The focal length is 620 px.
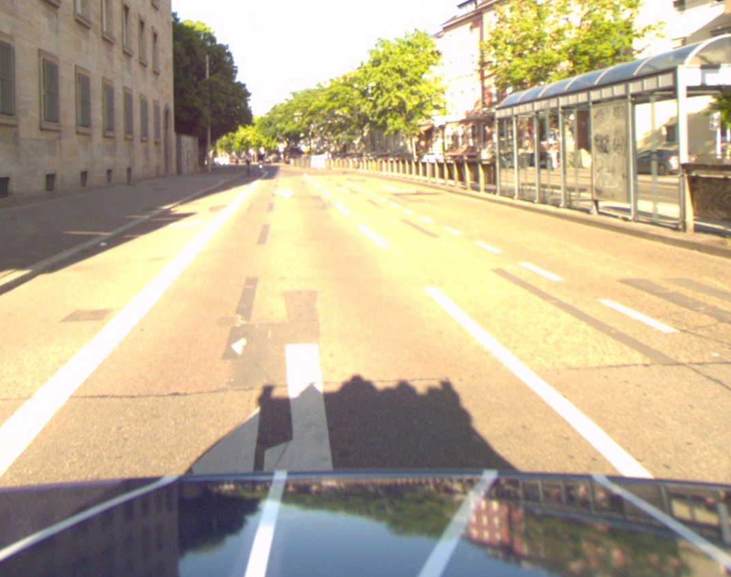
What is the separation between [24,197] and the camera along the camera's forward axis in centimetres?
1624

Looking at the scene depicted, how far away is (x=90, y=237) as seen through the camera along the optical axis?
1182cm

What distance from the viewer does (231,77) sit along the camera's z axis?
60418 mm

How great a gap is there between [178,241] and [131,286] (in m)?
3.91

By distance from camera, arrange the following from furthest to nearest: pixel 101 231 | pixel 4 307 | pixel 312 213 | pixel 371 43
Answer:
pixel 371 43, pixel 312 213, pixel 101 231, pixel 4 307

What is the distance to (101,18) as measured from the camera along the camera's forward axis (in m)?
22.4

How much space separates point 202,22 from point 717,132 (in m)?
43.6

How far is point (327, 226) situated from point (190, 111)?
128 ft

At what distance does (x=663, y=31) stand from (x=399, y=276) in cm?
4137

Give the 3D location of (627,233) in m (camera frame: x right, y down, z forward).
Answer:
(4.25, -0.99, 11.07)

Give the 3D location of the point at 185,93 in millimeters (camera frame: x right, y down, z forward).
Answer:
(-16235, -17098, 51437)

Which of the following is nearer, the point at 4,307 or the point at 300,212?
the point at 4,307

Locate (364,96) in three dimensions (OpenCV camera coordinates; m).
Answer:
(-0.45, -21.87, 68.98)

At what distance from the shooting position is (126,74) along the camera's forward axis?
26.2 m

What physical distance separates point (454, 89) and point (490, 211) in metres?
55.3

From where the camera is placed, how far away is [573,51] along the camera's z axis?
44817mm

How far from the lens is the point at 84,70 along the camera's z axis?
20.7 meters

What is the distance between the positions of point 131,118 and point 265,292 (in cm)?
2331

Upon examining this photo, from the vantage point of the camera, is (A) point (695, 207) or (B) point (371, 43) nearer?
(A) point (695, 207)

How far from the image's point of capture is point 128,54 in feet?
86.8

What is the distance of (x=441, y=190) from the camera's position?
74.6 feet

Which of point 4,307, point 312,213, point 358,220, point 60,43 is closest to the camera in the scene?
point 4,307

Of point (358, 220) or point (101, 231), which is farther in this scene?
point (358, 220)
